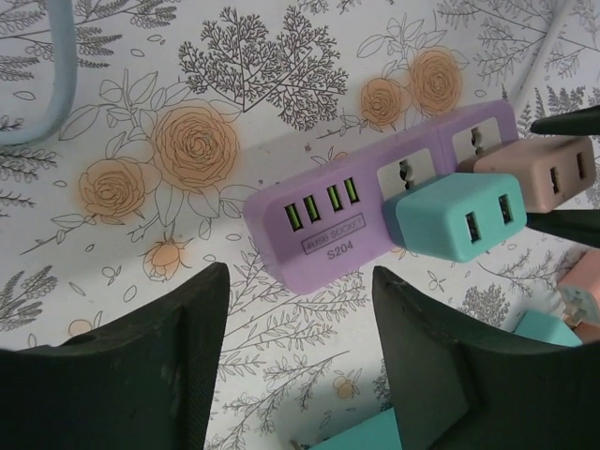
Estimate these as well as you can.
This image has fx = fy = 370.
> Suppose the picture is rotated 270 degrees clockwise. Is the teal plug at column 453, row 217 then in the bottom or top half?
top
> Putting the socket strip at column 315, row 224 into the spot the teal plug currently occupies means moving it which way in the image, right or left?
right
